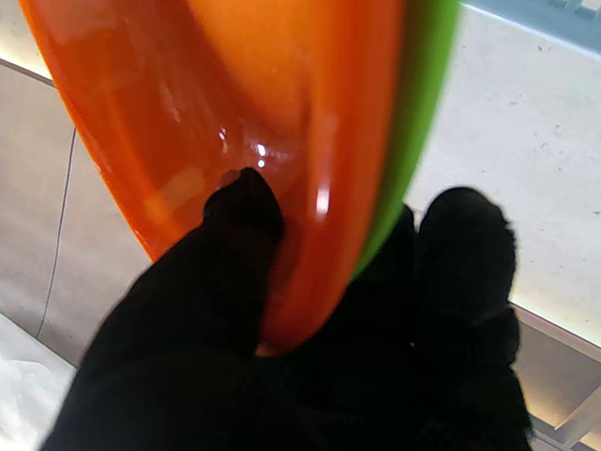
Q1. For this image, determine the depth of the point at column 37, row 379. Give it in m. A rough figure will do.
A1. 0.68

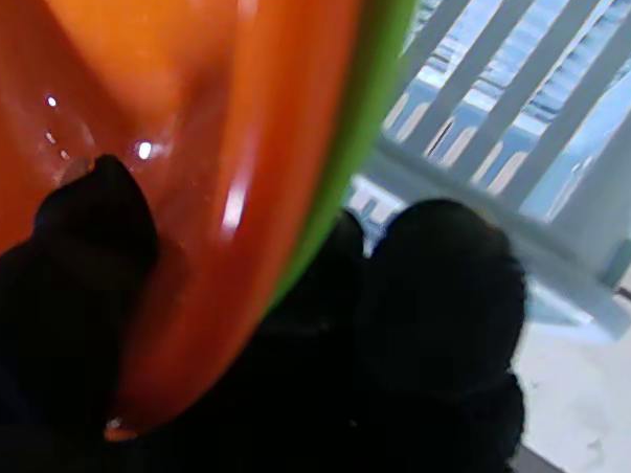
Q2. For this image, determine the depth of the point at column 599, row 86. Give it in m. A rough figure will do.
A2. 0.25

